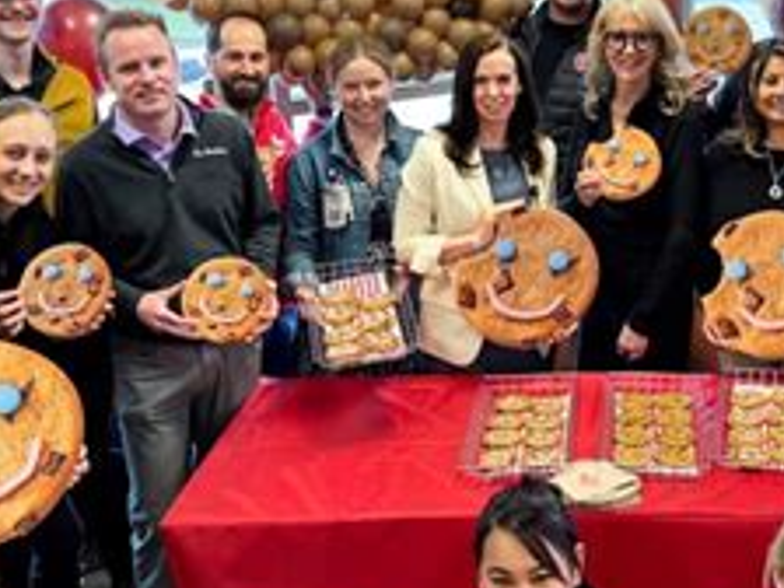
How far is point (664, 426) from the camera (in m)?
2.508
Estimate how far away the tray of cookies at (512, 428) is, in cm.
250.8
